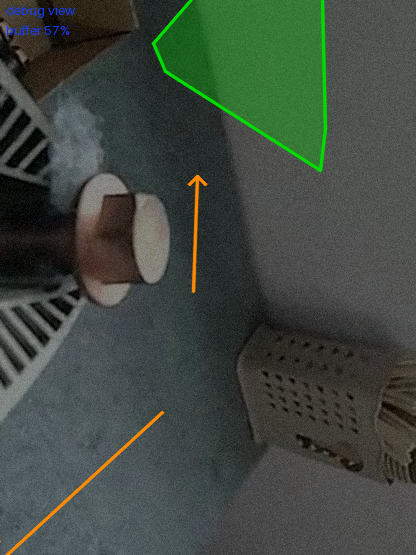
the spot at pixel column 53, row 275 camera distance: 0.119 m
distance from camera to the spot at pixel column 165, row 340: 0.639 m
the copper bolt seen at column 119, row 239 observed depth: 0.114 m
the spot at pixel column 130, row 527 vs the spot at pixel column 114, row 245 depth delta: 0.529 m
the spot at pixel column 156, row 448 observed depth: 0.659 m
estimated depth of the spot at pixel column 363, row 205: 0.633 m
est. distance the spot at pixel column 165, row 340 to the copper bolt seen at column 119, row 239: 0.529 m
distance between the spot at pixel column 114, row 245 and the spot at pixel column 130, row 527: 0.580 m
